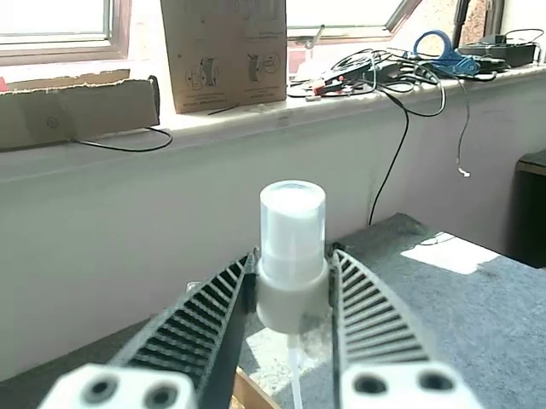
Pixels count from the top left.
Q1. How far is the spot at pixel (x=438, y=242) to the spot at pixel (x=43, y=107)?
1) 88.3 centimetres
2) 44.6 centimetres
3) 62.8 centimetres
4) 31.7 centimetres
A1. 3

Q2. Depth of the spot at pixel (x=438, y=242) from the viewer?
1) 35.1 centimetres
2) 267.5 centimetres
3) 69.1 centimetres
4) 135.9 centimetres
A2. 3

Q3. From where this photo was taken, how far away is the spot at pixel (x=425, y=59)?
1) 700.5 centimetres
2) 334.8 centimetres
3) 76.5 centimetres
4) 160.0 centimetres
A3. 3

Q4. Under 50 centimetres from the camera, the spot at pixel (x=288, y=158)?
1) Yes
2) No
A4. 2

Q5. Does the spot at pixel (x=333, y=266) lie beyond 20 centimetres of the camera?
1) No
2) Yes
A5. 1

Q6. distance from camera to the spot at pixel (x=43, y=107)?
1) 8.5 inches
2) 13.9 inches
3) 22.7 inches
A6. 2

